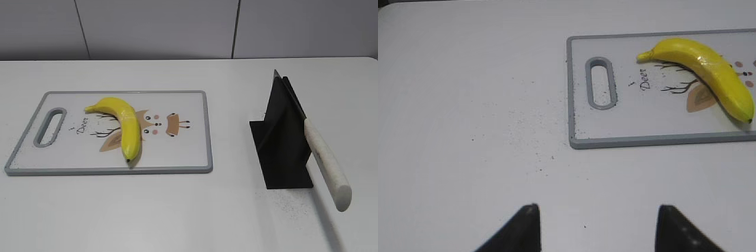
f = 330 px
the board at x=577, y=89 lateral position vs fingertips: 2.5 cm to the left
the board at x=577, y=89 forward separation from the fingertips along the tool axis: 37.1 cm
